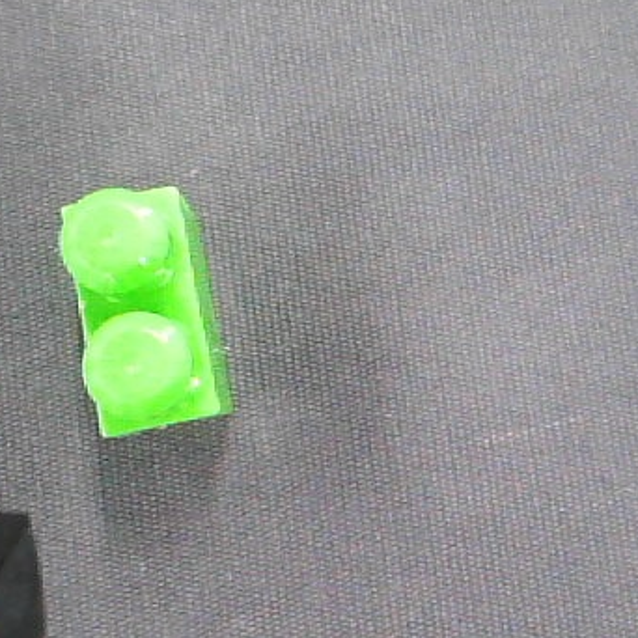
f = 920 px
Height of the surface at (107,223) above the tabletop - 6 cm
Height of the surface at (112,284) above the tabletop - 5 cm
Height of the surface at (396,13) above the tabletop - 0 cm
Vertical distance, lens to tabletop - 27 cm
